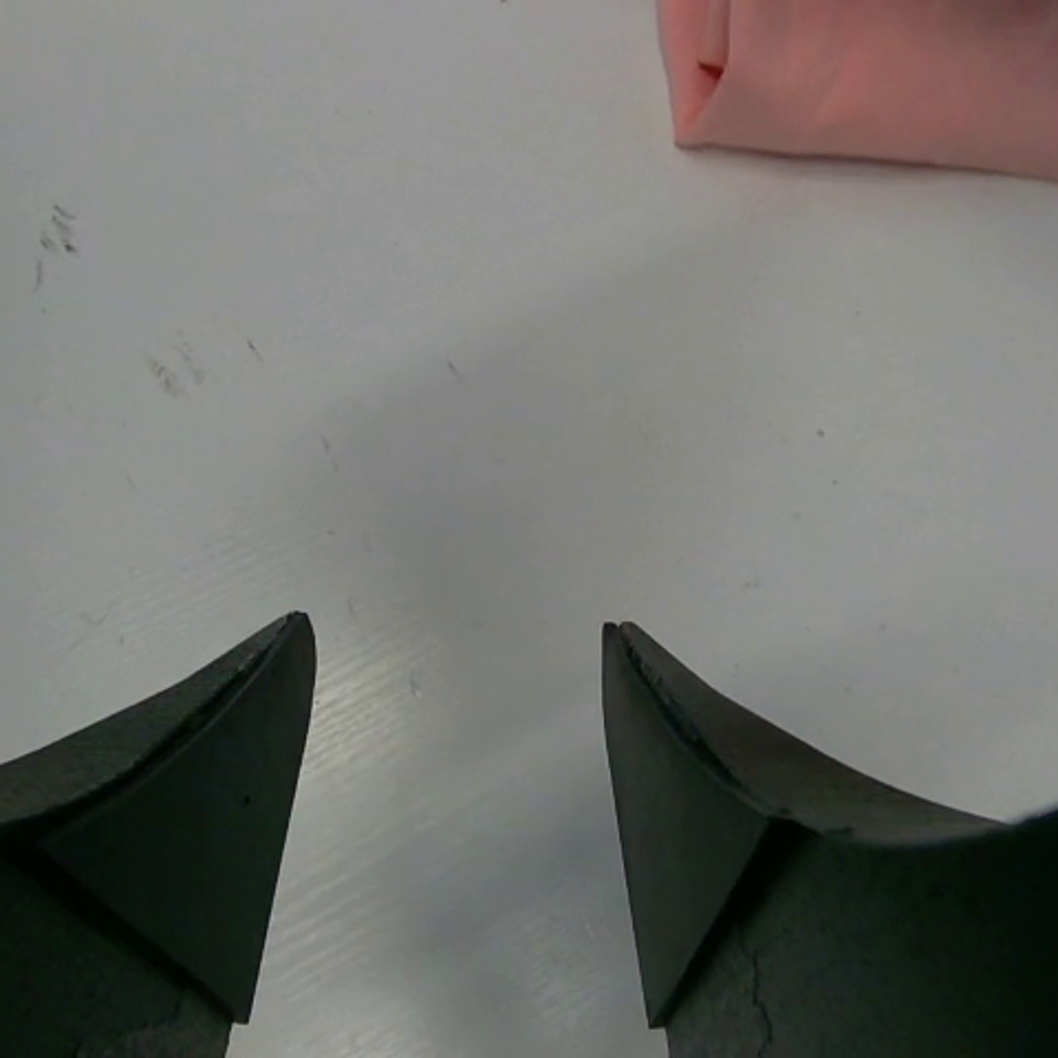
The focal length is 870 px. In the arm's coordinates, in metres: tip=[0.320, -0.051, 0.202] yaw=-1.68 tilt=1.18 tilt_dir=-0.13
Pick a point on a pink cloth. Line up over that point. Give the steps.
Pink cloth: at (1003, 87)
Going straight down, the gripper lands at: (452, 729)
Error right in the picture ~ 0.255 m
Error up in the picture ~ 0.300 m
Picture right, in the arm's axes = (cos(yaw), sin(yaw)) = (cos(-1.68), sin(-1.68)) = (-0.109, -0.994)
Picture up, in the arm's axes = (-sin(yaw), cos(yaw)) = (0.994, -0.109)
Move = error right * picture right + error up * picture up = 0.255 * (-0.109, -0.994) + 0.300 * (0.994, -0.109) = (0.270, -0.286) m
Target = tip + move = (0.320, -0.051) + (0.270, -0.286) = (0.590, -0.337) m
Distance to move = sqrt(0.270**2 + (-0.286)**2) = 0.393 m
Lined up before moving (within 0.02 m)? 0.393 >= 0.02, so no
